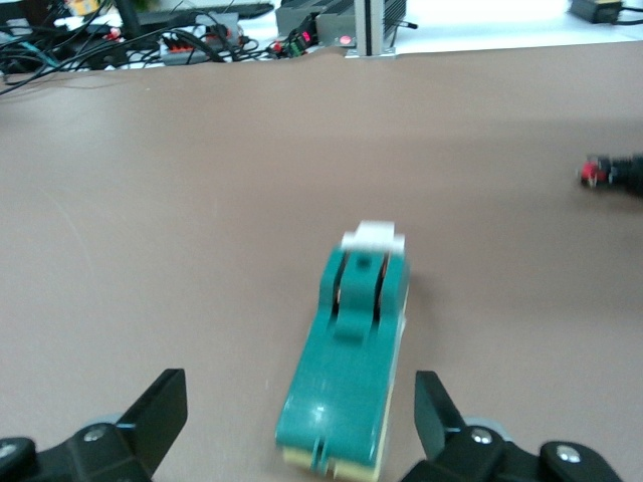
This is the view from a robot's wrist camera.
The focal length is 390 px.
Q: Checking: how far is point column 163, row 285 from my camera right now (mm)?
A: 279 millimetres, roughly.
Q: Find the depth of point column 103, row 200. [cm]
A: Estimated at 37.8 centimetres.
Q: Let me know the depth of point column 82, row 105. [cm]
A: Maybe 60.8 centimetres.
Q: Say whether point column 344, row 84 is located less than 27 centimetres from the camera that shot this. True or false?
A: False
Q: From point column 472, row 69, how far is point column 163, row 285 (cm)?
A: Straight line: 50.3 centimetres.
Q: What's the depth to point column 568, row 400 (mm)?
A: Approximately 188 millimetres.
